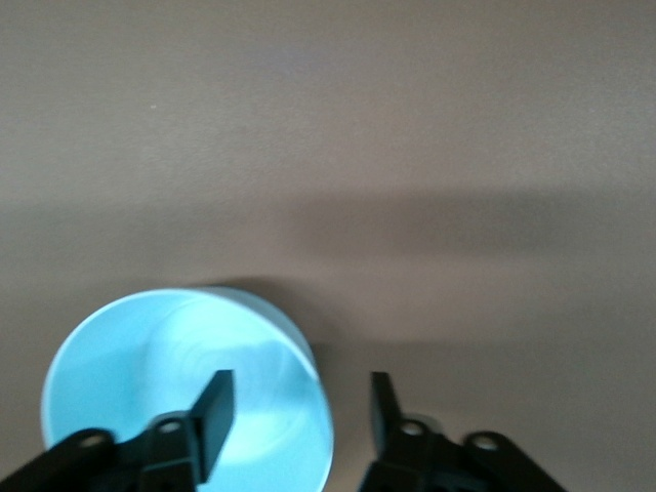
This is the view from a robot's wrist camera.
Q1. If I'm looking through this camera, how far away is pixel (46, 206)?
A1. That's 192mm.

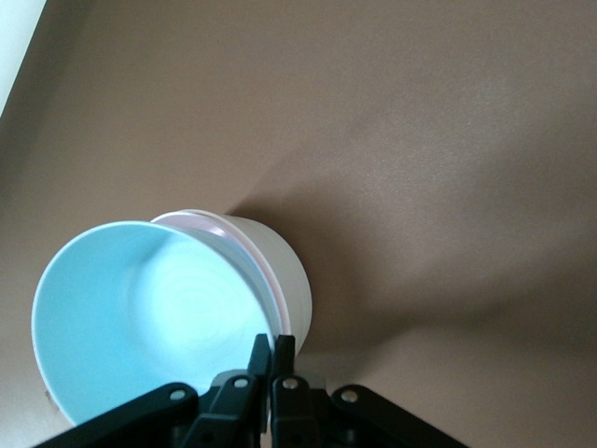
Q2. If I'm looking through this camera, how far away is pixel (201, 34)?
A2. That's 239mm.

